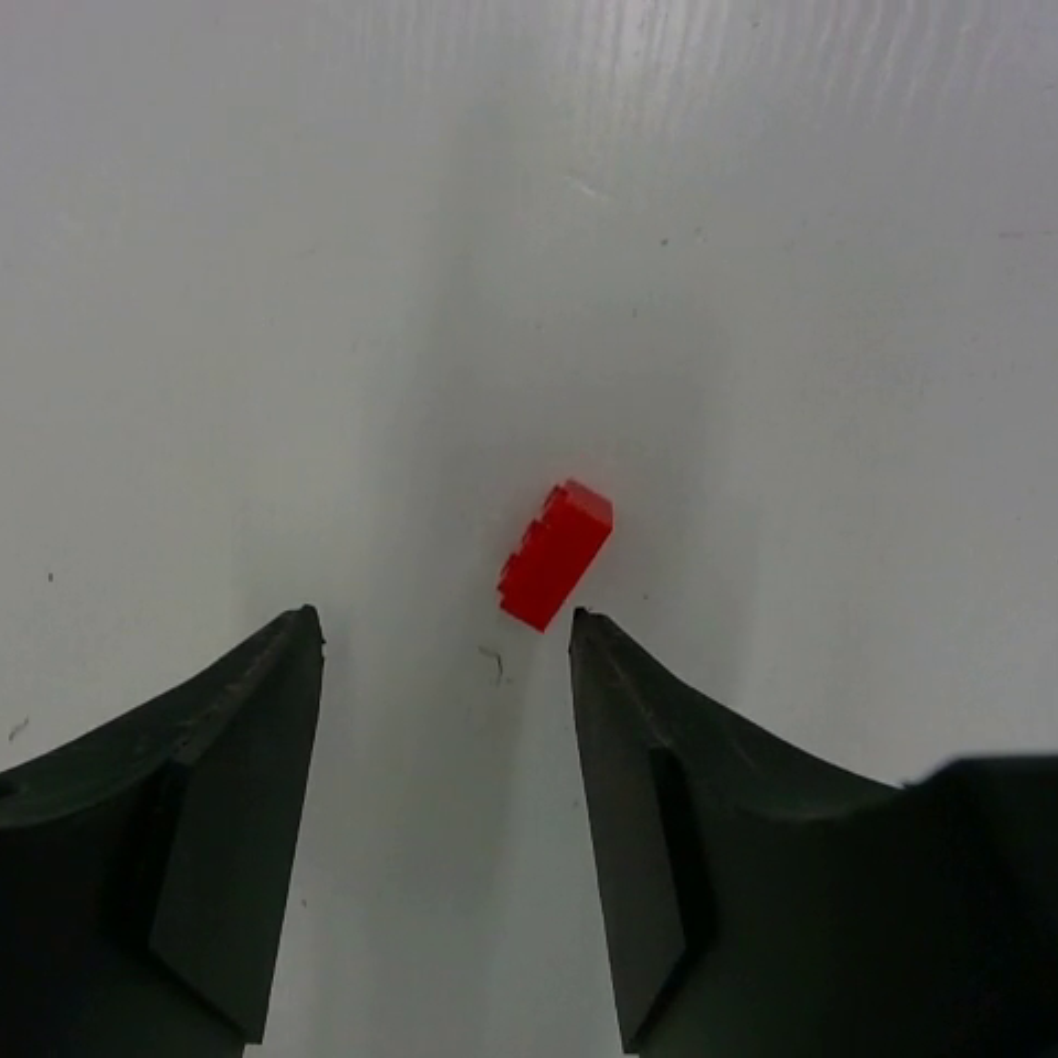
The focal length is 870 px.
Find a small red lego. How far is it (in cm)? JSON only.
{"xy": [565, 538], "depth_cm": 15.3}
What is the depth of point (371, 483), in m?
0.168
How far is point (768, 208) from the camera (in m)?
0.143
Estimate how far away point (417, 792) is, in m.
0.191
